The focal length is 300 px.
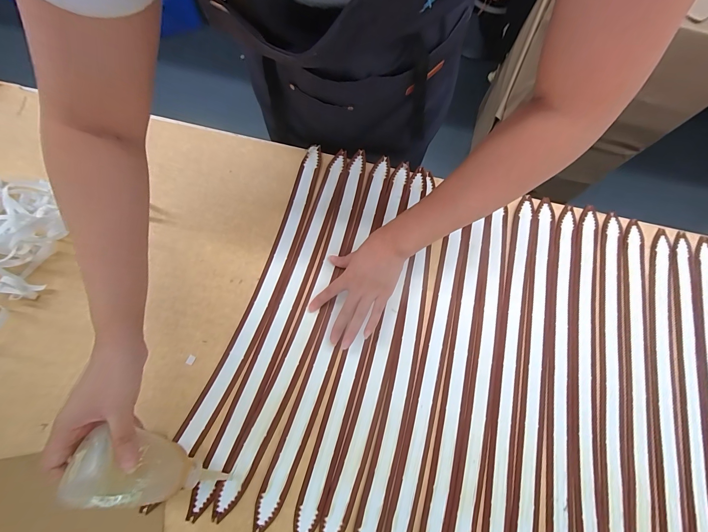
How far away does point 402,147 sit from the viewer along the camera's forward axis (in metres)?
0.56

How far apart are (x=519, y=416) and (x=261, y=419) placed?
1.196 feet

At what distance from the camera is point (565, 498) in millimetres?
407

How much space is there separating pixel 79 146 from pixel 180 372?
11.83 inches

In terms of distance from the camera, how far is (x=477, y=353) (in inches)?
18.11

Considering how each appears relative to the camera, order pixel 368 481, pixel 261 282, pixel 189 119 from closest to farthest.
pixel 368 481 < pixel 261 282 < pixel 189 119

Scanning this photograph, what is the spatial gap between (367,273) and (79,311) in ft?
1.41

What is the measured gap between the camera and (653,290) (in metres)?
0.49

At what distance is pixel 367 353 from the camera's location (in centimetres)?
45.4

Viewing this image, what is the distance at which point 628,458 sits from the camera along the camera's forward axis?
423 mm

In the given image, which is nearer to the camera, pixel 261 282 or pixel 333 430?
pixel 333 430

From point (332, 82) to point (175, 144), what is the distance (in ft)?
0.95

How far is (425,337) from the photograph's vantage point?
1.519 ft

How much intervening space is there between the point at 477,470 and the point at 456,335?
0.18 meters

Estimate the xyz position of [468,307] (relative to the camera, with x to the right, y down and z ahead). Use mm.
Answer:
(180, 65, 478)

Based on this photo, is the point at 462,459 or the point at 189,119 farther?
the point at 189,119

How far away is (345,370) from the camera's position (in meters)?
0.45

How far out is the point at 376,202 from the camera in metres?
0.52

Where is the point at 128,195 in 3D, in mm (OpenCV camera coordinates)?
(-242, -76, 327)

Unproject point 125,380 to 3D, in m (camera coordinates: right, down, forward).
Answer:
(-0.231, 0.116, 0.307)

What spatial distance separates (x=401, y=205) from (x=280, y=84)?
0.26 metres

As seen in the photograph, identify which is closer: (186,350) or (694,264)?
(186,350)

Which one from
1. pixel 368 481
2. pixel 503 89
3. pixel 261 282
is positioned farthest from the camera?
pixel 503 89
